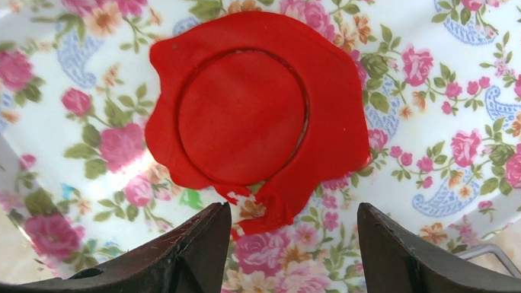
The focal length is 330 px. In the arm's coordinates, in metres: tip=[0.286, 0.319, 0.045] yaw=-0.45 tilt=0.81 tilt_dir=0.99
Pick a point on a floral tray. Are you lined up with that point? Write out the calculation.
Floral tray: pixel (481, 53)
Where the gripper would land if it went straight down: (286, 202)
Gap right in the picture ≈ 0.106 m
Gap up in the picture ≈ 0.079 m
Picture right, in the arm's axes = (cos(yaw), sin(yaw)) = (cos(-0.45), sin(-0.45)) = (0.900, -0.435)
Picture up, in the arm's axes = (-sin(yaw), cos(yaw)) = (0.435, 0.900)
Move = gap right * picture right + gap up * picture up = 0.106 * (0.900, -0.435) + 0.079 * (0.435, 0.900) = (0.130, 0.025) m
Goal = tip + move = (0.286, 0.319) + (0.130, 0.025) = (0.416, 0.344) m
Length of the move = sqrt(0.130^2 + 0.025^2) = 0.132 m
Lined up (within 0.02 m)? 0.132 >= 0.02, so no
